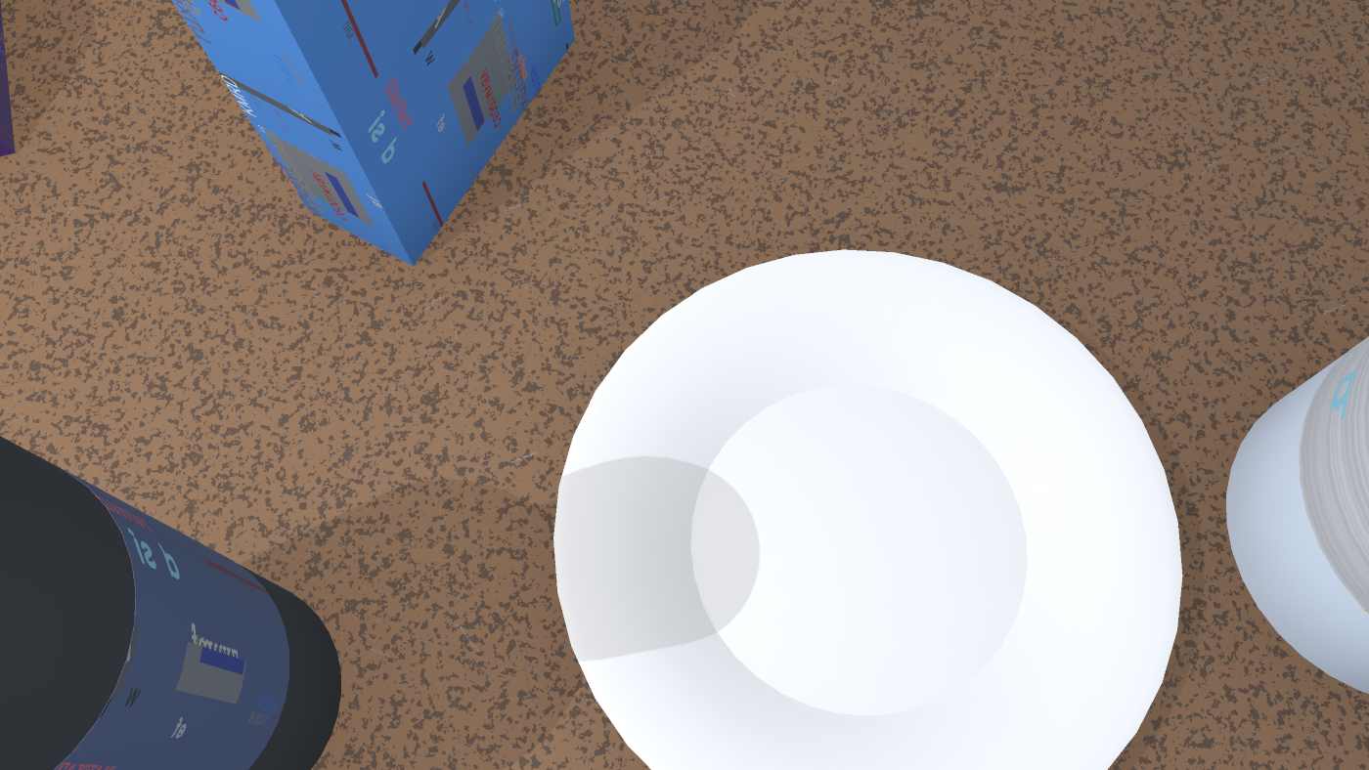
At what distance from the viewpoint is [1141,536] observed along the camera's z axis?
0.951ft

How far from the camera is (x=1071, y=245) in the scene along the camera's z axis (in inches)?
13.19

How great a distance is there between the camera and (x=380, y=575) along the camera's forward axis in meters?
0.304

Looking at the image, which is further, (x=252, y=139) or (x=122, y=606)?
(x=252, y=139)

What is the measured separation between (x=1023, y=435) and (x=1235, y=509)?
57 mm

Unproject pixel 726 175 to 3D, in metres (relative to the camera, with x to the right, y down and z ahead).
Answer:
(0.012, -0.062, 0.344)

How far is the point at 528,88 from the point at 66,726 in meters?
0.226

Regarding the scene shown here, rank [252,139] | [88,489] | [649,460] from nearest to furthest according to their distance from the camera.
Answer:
[88,489]
[649,460]
[252,139]

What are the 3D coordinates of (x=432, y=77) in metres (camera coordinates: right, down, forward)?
(-0.063, -0.077, 0.293)

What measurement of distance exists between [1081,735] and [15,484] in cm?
22.7

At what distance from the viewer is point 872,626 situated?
0.966 feet

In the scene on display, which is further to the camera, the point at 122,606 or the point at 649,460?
the point at 649,460

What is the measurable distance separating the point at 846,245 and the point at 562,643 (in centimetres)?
13.7

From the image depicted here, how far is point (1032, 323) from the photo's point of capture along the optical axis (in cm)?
30.8

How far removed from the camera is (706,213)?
1.115ft

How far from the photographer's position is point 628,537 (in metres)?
0.295

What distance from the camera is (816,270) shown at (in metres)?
0.315
